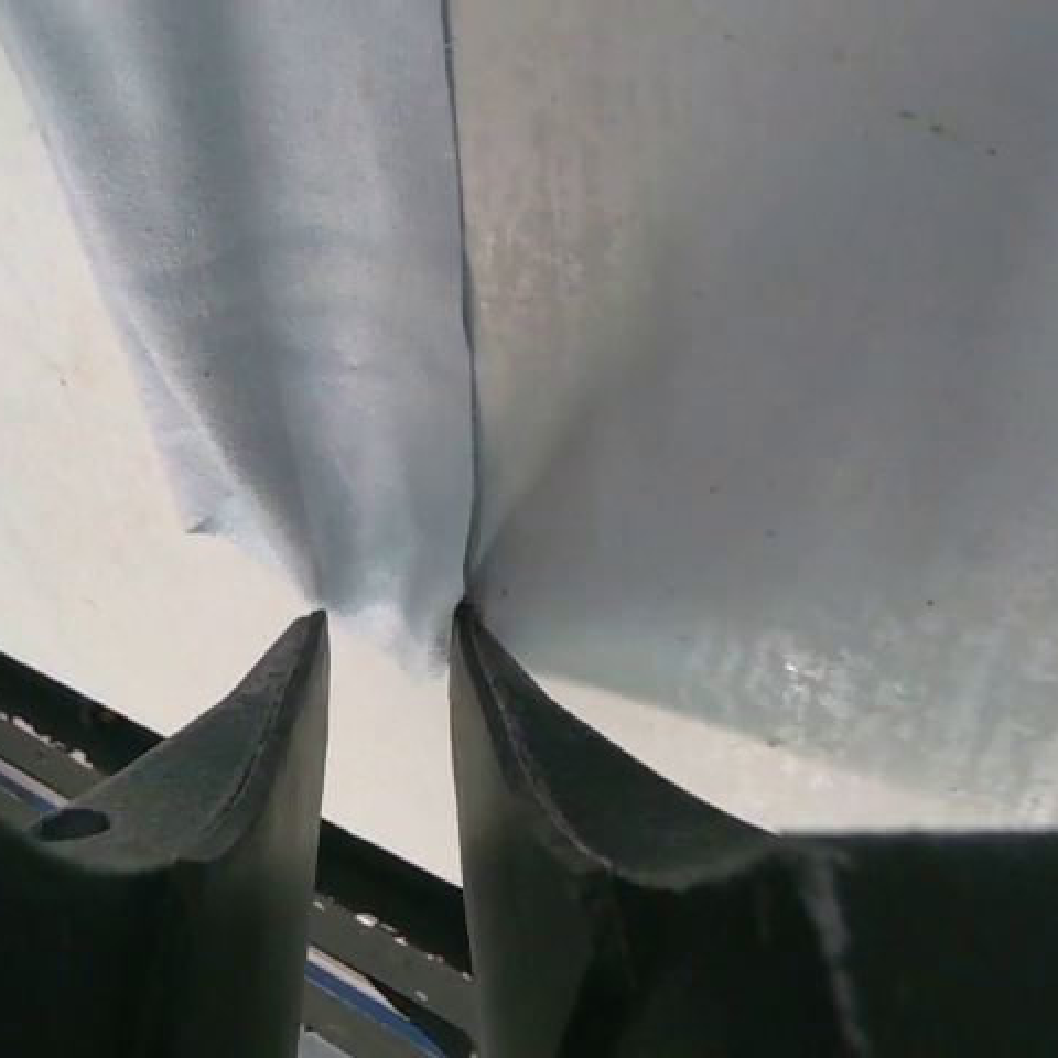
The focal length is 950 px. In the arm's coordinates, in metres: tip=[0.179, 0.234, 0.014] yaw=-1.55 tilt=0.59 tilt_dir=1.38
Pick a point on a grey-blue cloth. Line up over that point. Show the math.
Grey-blue cloth: at (245, 115)
Going straight down, the gripper lands at: (404, 620)
Error right in the image ≈ -0.020 m
Error up in the image ≈ 0.075 m
Image right, in the arm's axes = (cos(yaw), sin(yaw)) = (cos(-1.55), sin(-1.55)) = (0.021, -1.000)
Image up, in the arm's axes = (-sin(yaw), cos(yaw)) = (1.000, 0.021)
Move = error right × image right + error up × image up = -0.020 × (0.021, -1.000) + 0.075 × (1.000, 0.021) = (0.075, 0.022) m
Target = tip + move = (0.179, 0.234) + (0.075, 0.022) = (0.254, 0.256) m
Distance to move = √(0.075² + 0.022²) = 0.078 m
Lined up before moving (within 0.02 m)? 0.078 ≥ 0.02, so no
